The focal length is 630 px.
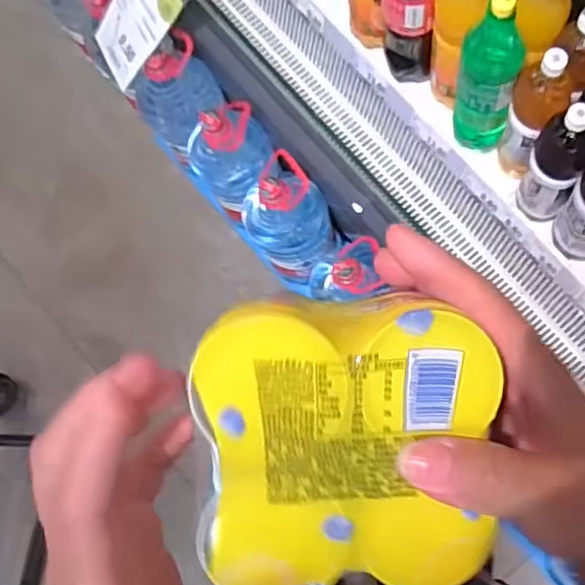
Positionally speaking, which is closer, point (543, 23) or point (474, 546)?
point (474, 546)

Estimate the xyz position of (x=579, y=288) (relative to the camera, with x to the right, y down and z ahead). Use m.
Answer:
(0.452, -0.007, 0.939)

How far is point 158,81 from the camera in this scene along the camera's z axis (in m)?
1.252

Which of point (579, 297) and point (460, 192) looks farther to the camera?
point (460, 192)

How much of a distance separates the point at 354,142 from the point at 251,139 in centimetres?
18.1

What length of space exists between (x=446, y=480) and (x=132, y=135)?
1449mm

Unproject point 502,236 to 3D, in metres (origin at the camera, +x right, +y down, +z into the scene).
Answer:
(0.358, -0.092, 1.046)

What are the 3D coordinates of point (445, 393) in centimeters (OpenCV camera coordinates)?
(5.7, 3.8, 22.5)

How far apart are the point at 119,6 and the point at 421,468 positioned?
3.964ft

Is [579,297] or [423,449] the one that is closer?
[423,449]

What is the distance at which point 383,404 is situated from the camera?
22.6 cm

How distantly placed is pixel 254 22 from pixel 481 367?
1129 mm

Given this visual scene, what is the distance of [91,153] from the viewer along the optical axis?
1.576 m

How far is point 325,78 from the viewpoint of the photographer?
47.20 inches

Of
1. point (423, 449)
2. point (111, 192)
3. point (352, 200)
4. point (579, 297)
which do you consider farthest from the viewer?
point (111, 192)

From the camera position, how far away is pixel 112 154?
1.575 m

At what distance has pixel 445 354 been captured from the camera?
22.4 centimetres

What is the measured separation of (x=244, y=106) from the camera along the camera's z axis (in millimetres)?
1164

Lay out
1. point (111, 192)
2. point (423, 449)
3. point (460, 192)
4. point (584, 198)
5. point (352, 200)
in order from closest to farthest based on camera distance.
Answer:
point (423, 449)
point (584, 198)
point (460, 192)
point (352, 200)
point (111, 192)

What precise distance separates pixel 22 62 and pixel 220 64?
490 millimetres

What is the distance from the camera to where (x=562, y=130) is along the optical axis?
0.811 meters

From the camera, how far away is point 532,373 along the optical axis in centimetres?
24.2

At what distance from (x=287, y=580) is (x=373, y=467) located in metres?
0.056
